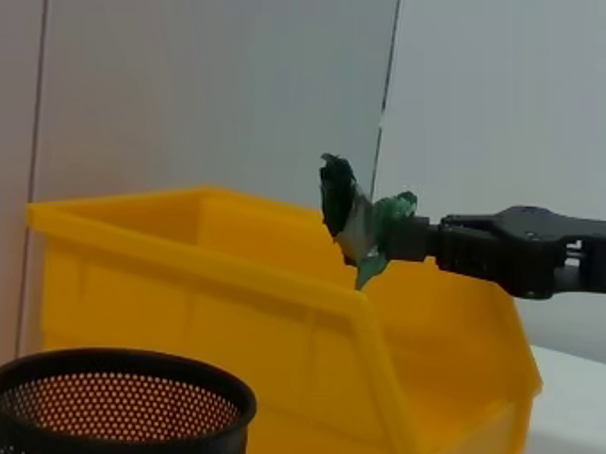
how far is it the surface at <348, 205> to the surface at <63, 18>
6.8 inches

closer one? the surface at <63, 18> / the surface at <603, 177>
The surface at <63, 18>

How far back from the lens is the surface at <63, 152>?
22.1 inches

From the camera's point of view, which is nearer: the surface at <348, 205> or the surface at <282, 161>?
The surface at <348, 205>

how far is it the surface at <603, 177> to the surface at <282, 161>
9.8 inches

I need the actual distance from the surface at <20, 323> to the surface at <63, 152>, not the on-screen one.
3.5 inches

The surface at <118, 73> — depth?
23.0 inches

